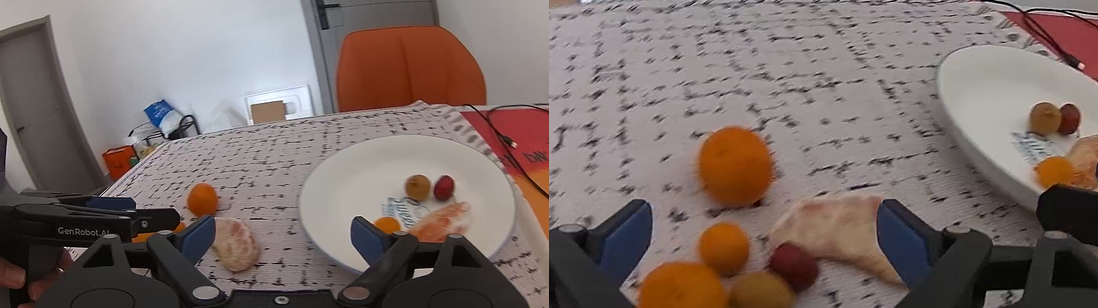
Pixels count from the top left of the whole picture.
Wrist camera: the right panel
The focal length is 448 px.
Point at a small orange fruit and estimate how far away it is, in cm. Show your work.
Position in the image: (724, 248)
Opposite edges: (704, 231), (745, 264)
Span in the image = sqrt((745 - 704)^2 + (264 - 231)^2) = 53 px
Real span: about 2.4 cm
Distance from the camera = focal length * real span / span in the image = 448 * 2.4 / 53 = 20.3 cm
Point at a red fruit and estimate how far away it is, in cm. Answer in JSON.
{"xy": [794, 265], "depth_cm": 18.9}
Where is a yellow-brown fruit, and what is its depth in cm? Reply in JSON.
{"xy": [762, 298], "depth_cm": 17.5}
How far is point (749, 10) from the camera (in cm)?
45.3
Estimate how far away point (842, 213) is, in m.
0.22
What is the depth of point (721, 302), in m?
0.17
